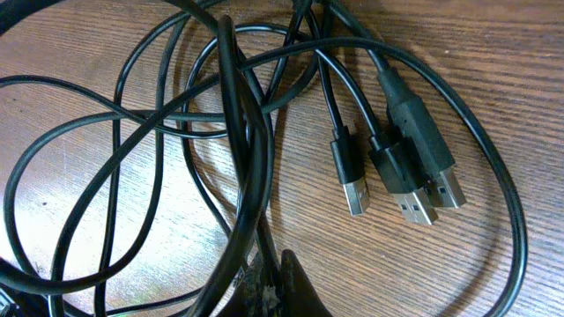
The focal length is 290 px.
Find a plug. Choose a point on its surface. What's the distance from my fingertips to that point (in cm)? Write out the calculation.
Where the fingertips would meet: pixel (278, 262), depth ≈ 9.5 cm
Plug: pixel (349, 164), depth ≈ 10.8 cm
Forward = object depth − fingertip depth = 10.8 − 9.5 = 1.3 cm
Right of the fingertips ≈ 2.7 cm
Down from the fingertips ≈ -3.2 cm
Distance = √(forward² + right² + down²) = √(1.3² + 2.7² + (-3.2)²) = 4.4 cm
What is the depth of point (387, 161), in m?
0.100
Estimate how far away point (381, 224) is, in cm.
11.6
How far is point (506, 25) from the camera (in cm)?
8.5
